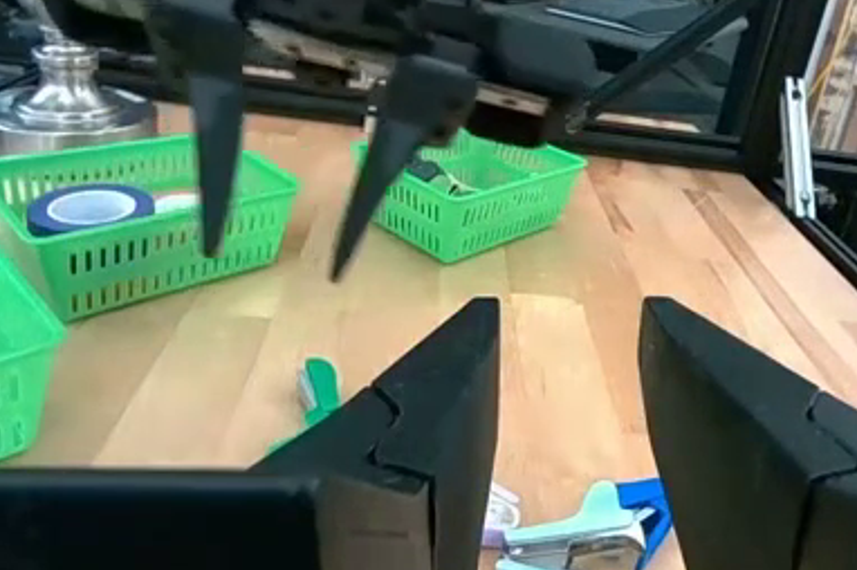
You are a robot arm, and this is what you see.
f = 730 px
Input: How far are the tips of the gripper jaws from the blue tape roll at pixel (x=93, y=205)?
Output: 38.5 cm
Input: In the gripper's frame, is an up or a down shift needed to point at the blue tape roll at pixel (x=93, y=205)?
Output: down
